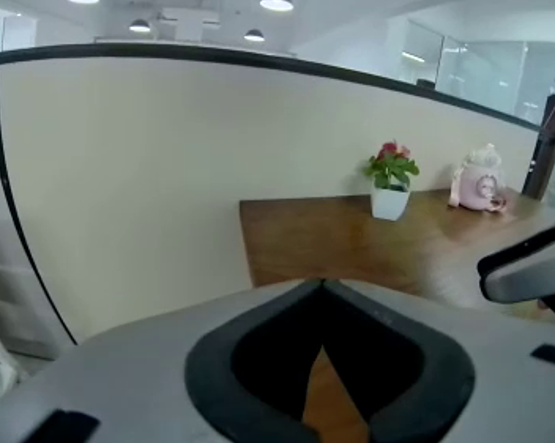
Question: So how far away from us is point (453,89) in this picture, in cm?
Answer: 291.6 cm

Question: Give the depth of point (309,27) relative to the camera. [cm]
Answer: 358.9 cm

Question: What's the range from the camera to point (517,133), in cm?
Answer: 60.9 cm

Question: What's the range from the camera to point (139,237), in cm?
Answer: 47.0 cm

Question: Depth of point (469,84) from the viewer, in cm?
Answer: 263.9 cm

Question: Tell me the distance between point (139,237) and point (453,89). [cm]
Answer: 462.1 cm

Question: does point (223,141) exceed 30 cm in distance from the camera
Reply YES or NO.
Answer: YES

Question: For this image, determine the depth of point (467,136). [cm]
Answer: 54.2 cm

